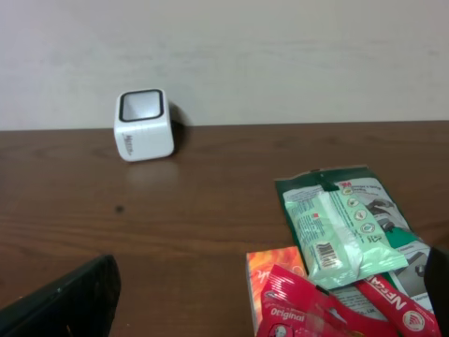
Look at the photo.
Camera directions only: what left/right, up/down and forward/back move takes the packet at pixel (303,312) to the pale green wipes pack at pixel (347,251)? right 1.7 inches, up 1.3 inches, forward 1.6 inches
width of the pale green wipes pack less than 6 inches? yes
